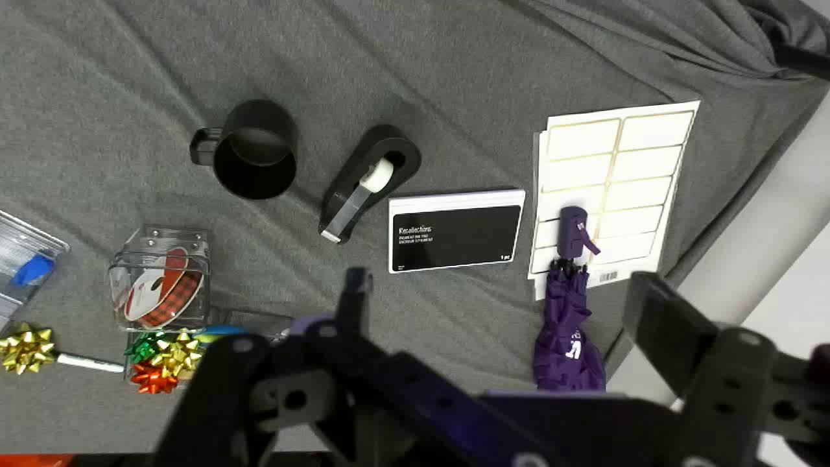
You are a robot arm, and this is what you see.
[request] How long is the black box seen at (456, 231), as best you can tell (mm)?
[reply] It measures roughly 198 millimeters.
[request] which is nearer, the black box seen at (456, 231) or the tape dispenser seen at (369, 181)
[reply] The tape dispenser is in front.
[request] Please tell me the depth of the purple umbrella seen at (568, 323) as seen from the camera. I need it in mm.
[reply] It's roughly 811 millimeters from the lens.
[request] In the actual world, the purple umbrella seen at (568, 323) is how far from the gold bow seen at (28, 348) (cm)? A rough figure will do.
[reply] About 81 centimeters.
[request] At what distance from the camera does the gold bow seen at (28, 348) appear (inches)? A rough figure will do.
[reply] Roughly 26 inches from the viewpoint.
